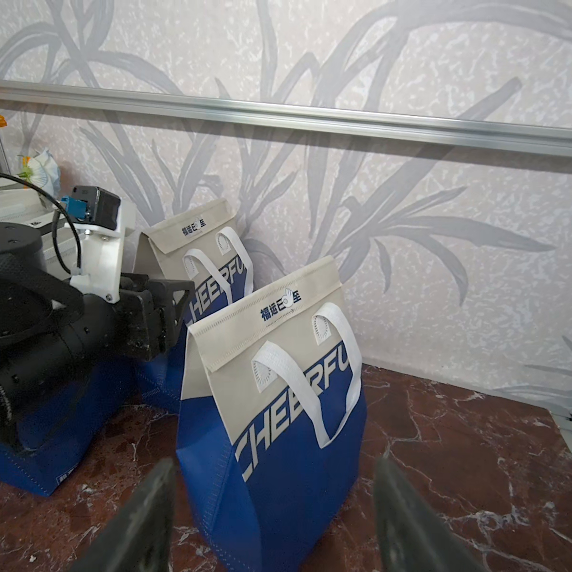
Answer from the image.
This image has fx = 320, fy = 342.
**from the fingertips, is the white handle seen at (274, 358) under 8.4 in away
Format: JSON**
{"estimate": true}

